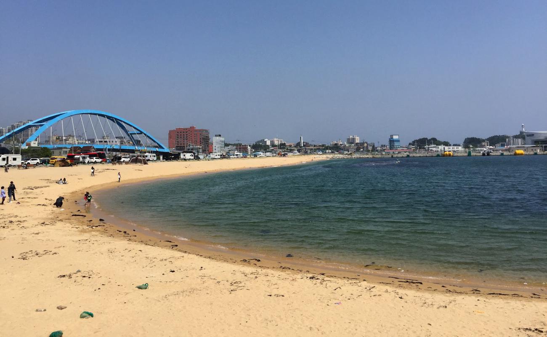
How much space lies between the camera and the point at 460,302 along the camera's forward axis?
7512 mm

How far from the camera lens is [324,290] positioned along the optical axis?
8195mm

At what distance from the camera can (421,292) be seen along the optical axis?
8.15 meters

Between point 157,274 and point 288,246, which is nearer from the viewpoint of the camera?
point 157,274

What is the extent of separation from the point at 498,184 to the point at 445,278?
3544 centimetres

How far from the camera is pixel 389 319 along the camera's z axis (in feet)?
21.4

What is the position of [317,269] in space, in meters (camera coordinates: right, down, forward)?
(1.42, 3.22, 10.22)

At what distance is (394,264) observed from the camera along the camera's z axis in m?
10.6

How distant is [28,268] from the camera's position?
902 cm

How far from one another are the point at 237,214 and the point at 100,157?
68436 mm

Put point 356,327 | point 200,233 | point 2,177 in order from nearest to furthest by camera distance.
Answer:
point 356,327 < point 200,233 < point 2,177

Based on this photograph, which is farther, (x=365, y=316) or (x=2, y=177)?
(x=2, y=177)

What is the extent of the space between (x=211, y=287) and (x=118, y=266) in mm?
3455

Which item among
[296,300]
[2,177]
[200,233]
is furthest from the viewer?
[2,177]

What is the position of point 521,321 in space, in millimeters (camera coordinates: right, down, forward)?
(5053, 3102, 6508)

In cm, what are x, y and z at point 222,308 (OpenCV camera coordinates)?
(-110, 304, 696)

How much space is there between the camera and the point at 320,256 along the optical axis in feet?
37.9

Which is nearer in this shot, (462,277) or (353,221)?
(462,277)

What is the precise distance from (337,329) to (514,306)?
4473 mm

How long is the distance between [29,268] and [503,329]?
38.5 ft

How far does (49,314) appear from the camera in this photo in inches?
252

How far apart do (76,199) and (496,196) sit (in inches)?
1363

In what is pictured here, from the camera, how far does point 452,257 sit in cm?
1128
